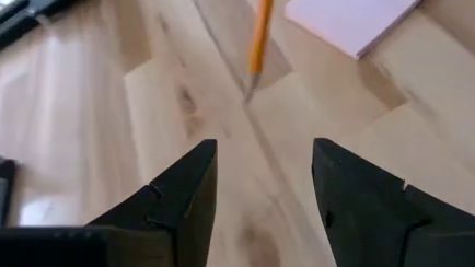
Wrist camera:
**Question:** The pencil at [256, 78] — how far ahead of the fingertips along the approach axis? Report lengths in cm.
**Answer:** 16 cm more.

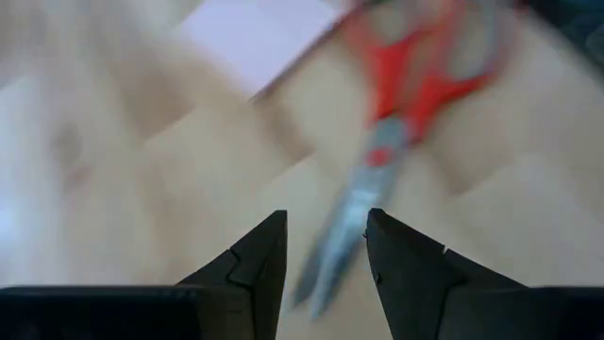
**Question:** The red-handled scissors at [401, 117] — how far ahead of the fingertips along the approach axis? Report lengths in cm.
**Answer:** 7 cm more.

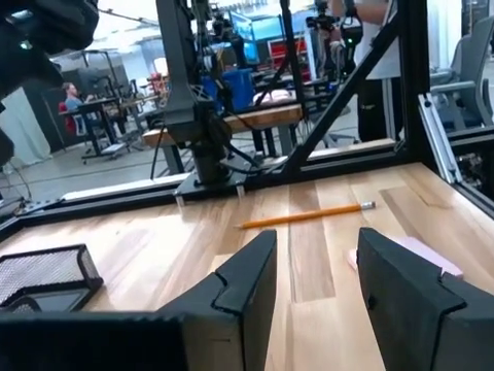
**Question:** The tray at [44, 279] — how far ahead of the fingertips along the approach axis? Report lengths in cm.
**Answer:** 22 cm more.

